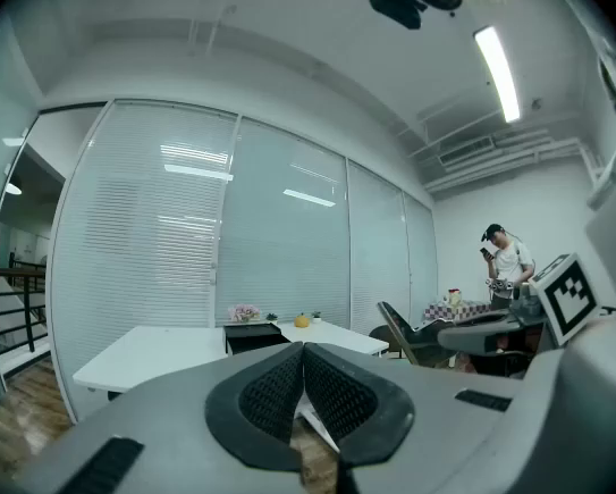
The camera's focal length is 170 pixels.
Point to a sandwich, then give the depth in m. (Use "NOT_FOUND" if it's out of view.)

NOT_FOUND

what depth is the box at (254,337) at
I need it in m. Use a full sentence. (Use "NOT_FOUND" if it's out of view.)

Relative to the camera, the box at (254,337) sits at a depth of 0.62 m.

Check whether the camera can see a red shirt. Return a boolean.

False

Depth of the spot at pixel (326,226) from the viewer (m)? Use a full sentence.

The camera is separated from the spot at pixel (326,226) by 1.38 m.

